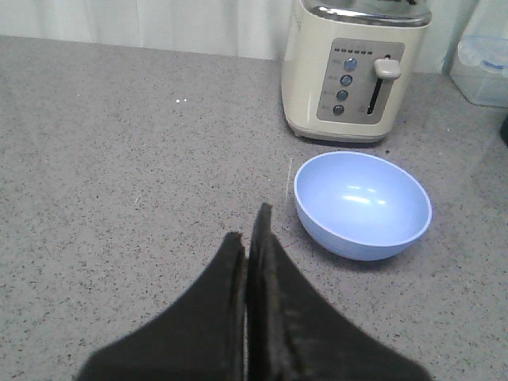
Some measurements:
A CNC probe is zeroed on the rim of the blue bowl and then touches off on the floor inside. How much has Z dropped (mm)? 48 mm
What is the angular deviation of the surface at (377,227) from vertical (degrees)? 77 degrees
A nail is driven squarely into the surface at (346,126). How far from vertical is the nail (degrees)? 89 degrees
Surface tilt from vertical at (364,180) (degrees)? 29 degrees
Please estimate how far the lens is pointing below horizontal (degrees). 44 degrees
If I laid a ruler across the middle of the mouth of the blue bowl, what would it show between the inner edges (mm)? 124 mm
